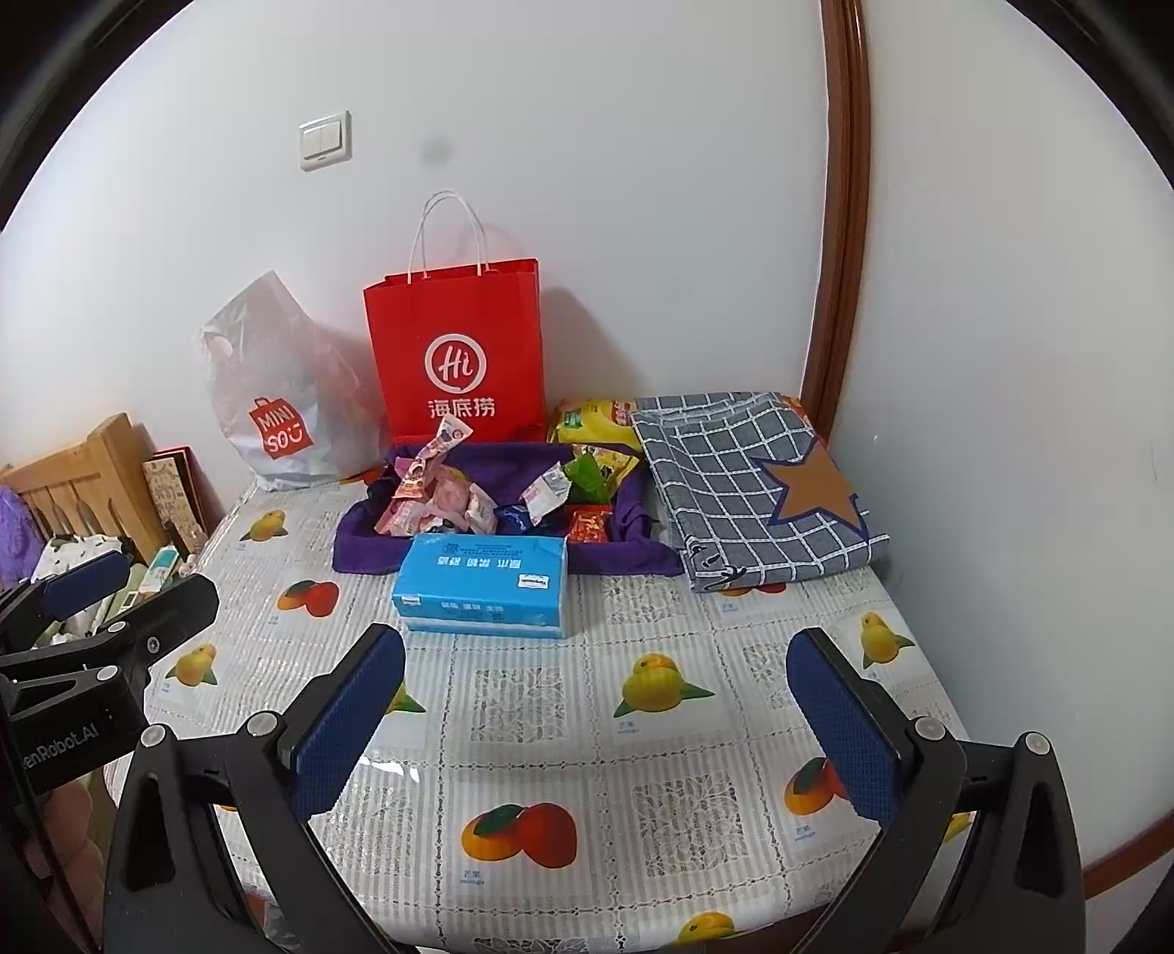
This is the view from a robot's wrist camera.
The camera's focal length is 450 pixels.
To pick up the blue tissue box, how wide is it across?
It measures about 0.093 metres.
which is deeper the grey checked cloth or the red paper carrier bag at x=454, y=336
The grey checked cloth is further away.
Tell me the distance between the grey checked cloth at x=703, y=442 and the blue tissue box at x=458, y=581.
They're about 0.397 metres apart.
